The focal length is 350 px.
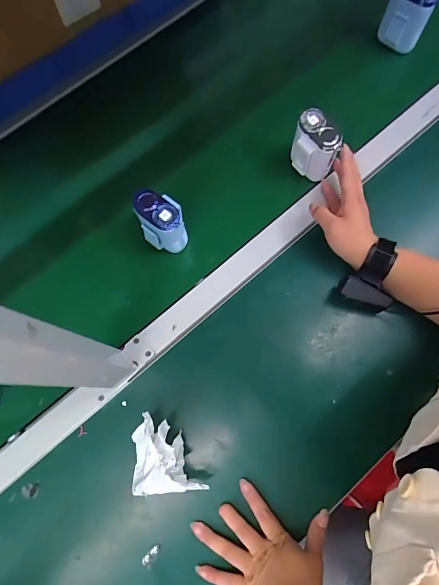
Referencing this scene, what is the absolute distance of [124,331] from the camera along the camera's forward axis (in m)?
0.640

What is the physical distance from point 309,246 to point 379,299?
0.417 ft

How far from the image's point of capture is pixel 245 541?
1.331 feet

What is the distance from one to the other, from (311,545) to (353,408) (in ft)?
0.612

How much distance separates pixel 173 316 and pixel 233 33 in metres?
0.578

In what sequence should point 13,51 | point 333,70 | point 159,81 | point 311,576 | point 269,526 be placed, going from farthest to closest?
point 159,81 → point 333,70 → point 13,51 → point 269,526 → point 311,576

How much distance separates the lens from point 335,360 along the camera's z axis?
508 millimetres

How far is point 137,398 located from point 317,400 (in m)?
0.259

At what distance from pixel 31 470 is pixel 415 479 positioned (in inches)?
18.01

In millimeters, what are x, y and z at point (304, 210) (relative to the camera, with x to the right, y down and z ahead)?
(131, -125, 541)

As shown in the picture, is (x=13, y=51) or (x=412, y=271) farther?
(x=13, y=51)

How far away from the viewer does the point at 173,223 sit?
0.462 m

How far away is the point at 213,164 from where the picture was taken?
2.106ft

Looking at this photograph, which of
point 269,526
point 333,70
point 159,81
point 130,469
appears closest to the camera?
point 269,526

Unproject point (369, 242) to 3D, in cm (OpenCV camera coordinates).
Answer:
(20.3, -6.7, 47.0)

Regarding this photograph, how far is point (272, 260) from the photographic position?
518 mm

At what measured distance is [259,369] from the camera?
0.511 m

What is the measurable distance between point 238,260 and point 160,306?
0.200 m

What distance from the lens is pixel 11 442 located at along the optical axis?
46.9 cm

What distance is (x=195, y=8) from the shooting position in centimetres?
66.0

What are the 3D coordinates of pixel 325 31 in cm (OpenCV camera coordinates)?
(18.4, -45.0, 63.0)

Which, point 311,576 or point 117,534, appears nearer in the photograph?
point 311,576

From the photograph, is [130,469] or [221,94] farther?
[221,94]
